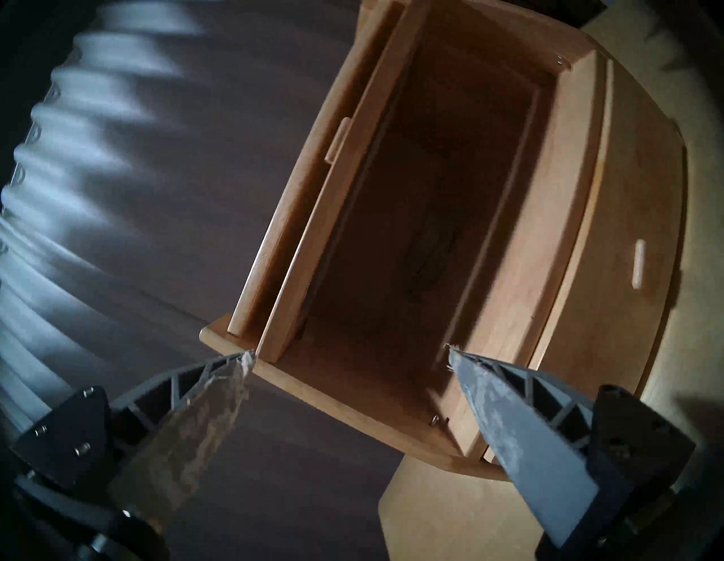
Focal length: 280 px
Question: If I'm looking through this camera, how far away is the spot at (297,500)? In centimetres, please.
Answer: Close to 100.7 centimetres.

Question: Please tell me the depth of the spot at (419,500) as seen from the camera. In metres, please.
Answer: 0.450 metres from the camera.

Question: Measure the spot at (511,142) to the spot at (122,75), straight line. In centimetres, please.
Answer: They're about 158.0 centimetres apart.

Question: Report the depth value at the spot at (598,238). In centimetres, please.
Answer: 17.8 centimetres from the camera.

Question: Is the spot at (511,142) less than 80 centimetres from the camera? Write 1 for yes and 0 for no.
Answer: 1

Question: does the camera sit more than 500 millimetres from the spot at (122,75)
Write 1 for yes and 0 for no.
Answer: 1

